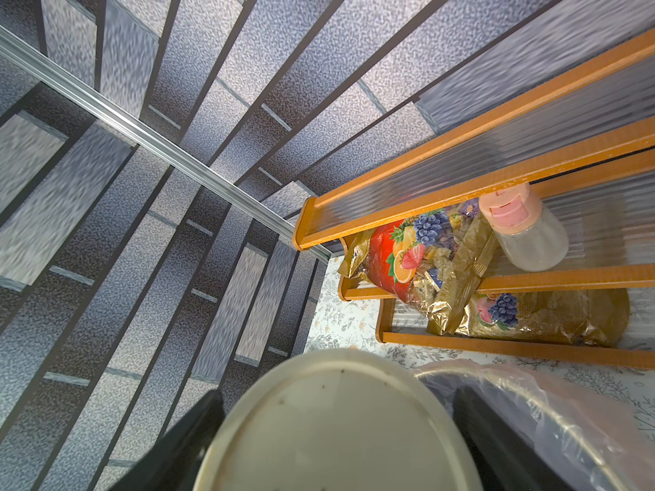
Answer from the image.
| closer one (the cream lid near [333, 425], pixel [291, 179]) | The cream lid near [333, 425] |
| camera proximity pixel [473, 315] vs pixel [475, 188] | Pixel [475, 188] |
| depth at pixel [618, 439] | 159 mm |
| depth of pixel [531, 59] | 367 mm |
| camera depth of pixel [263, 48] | 456 mm |
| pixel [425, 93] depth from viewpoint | 443 mm |
